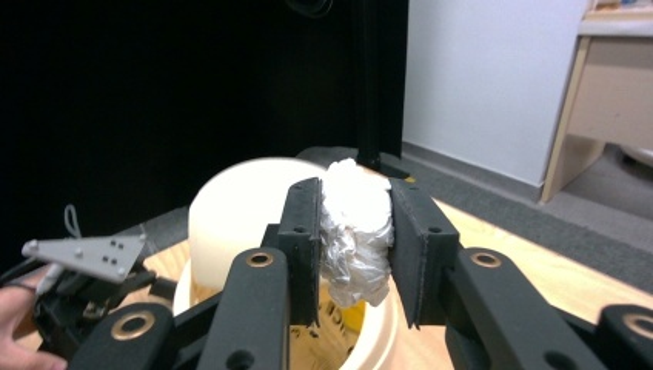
Measure how far the bin at (x=233, y=208) and the ball at (x=354, y=232) are from each other.
=> Approx. 86 mm.
Quick one: depth of point (x=241, y=276)?
=> Approx. 64 mm.
How far is point (x=361, y=28) from point (x=593, y=221)?
=> Approx. 1201 mm.
Given the ball at (x=354, y=232) and point (x=593, y=221), return the one farther from the camera.
=> Point (x=593, y=221).
What distance separates point (x=157, y=125) from the camera?
=> Approx. 1276 mm.
Depth estimate for the bin at (x=233, y=208), please.
=> Approx. 161 mm.
What depth does the camera see point (x=339, y=282) at?
=> Approx. 95 mm.
